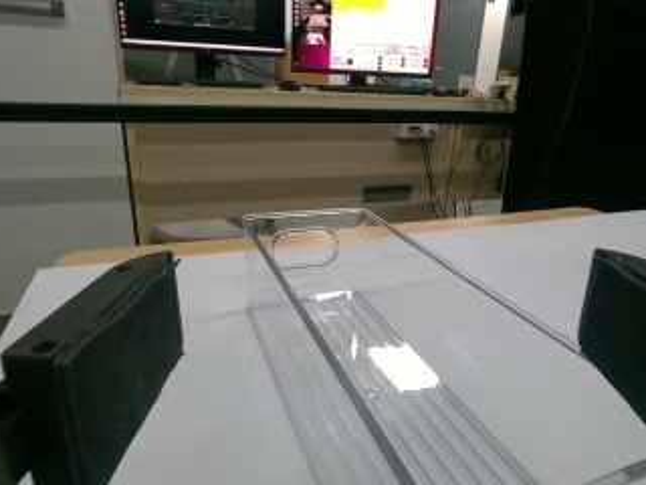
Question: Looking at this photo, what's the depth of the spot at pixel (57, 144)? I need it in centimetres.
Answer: 124.5 centimetres

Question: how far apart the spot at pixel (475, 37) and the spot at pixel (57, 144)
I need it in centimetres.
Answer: 445.9 centimetres

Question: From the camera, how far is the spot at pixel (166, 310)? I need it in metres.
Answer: 0.087 metres

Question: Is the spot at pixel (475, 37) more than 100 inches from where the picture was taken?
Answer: Yes

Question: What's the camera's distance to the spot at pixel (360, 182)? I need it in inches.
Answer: 65.3 inches

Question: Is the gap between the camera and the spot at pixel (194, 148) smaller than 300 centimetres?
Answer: Yes

